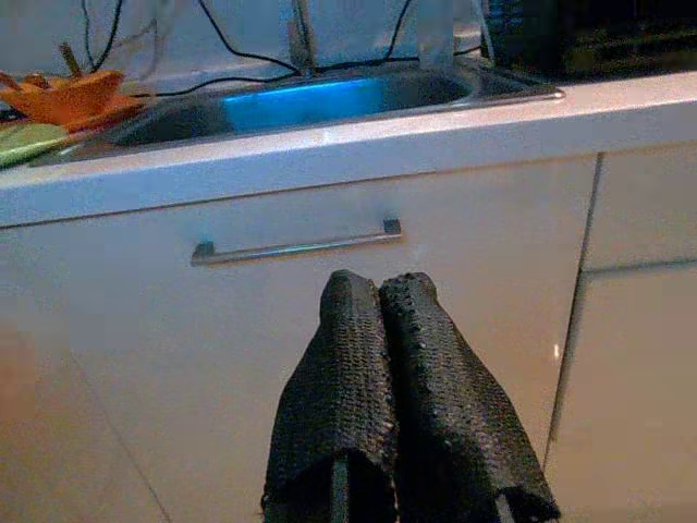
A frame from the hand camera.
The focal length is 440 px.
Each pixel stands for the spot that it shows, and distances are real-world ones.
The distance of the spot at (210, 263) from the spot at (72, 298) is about 168 millimetres.
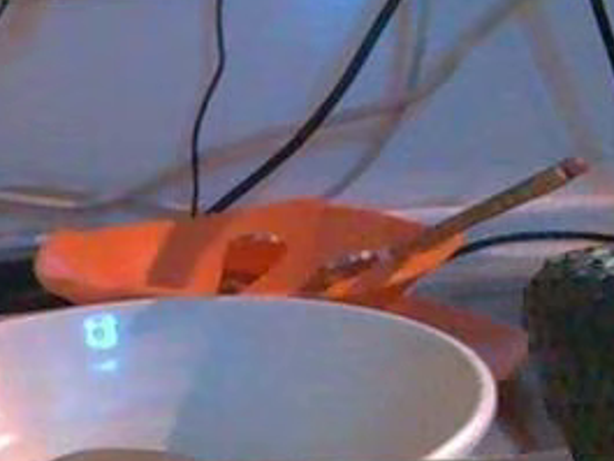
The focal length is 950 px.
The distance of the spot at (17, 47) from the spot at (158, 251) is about 190 millimetres.
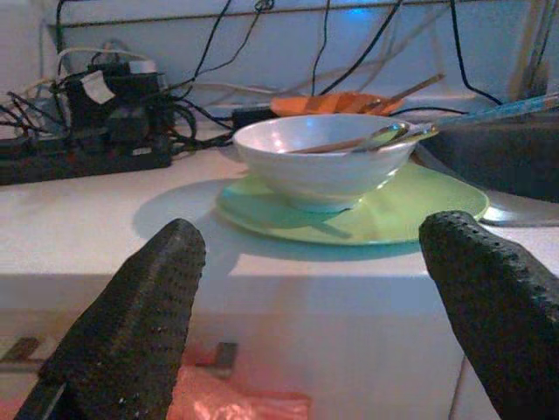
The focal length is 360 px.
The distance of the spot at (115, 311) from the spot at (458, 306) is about 74 millimetres.
